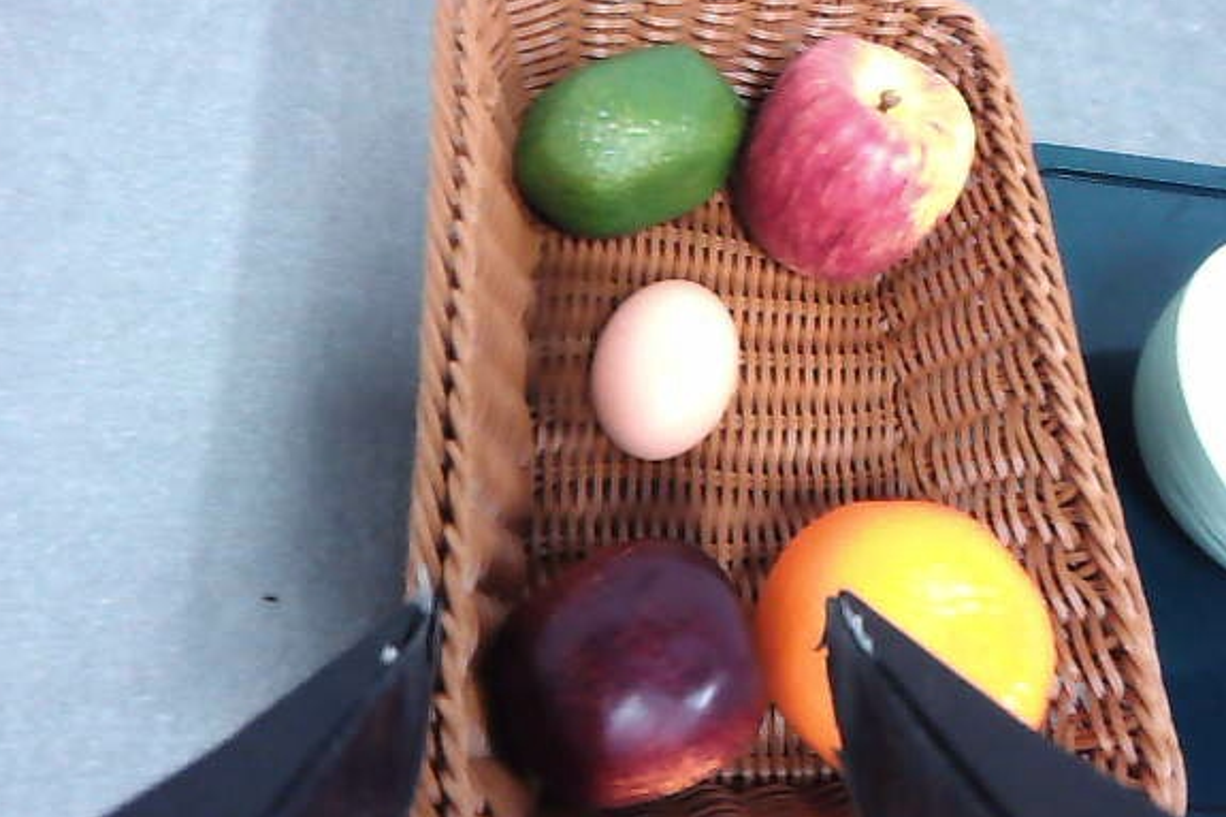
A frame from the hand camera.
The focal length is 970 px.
<question>Pick the nearer of the brown woven wicker basket and the pale egg. Answer in JSON.</question>
<answer>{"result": "brown woven wicker basket"}</answer>
<question>Not the length, the width: how wide is the pale egg, in inches? Round it. Answer in JSON.</question>
<answer>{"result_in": 2}</answer>
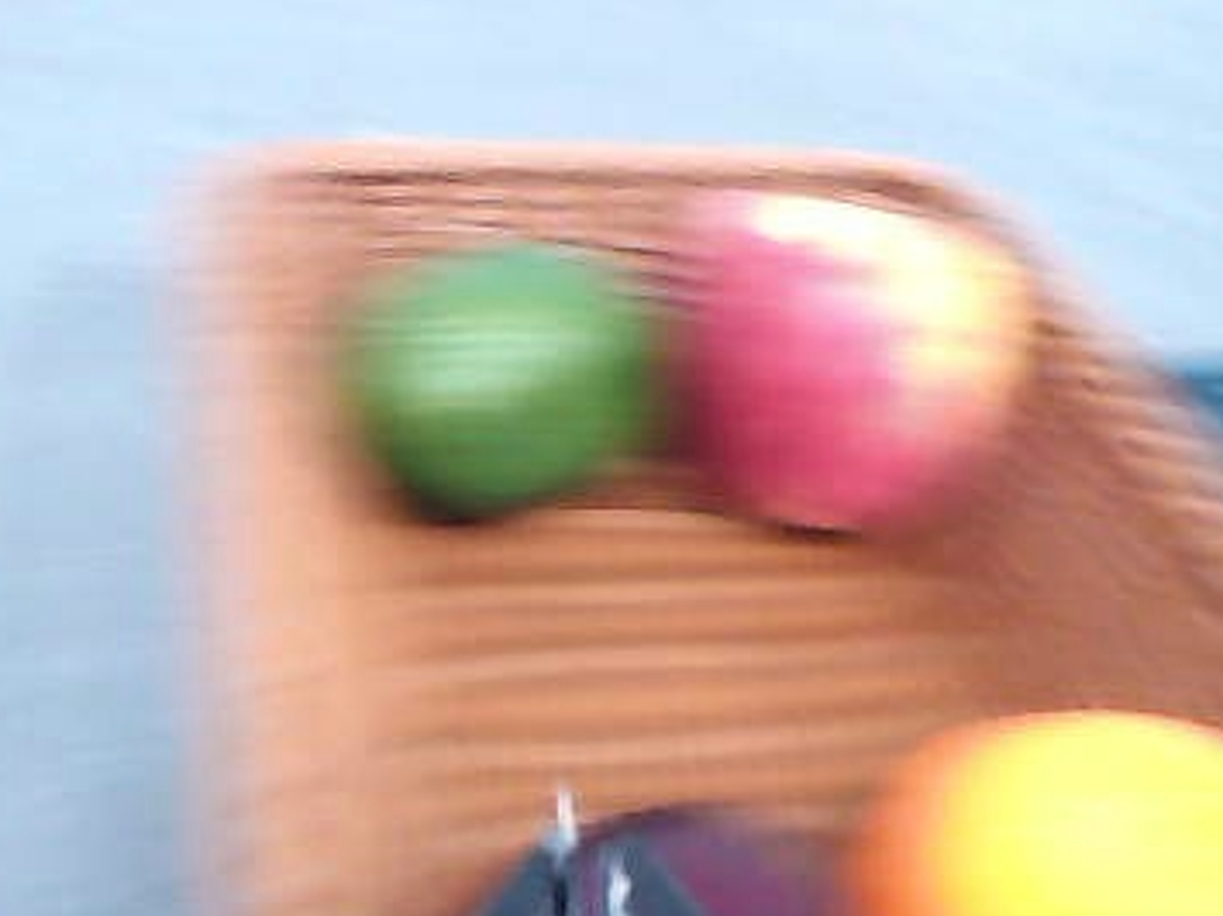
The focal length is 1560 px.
<question>Pick the nearer of the wicker basket and the red apple. Answer in JSON.</question>
<answer>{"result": "wicker basket"}</answer>
<question>Not the length, the width: how wide is the green fruit, in inches? Round it. Answer in JSON.</question>
<answer>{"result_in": 3}</answer>
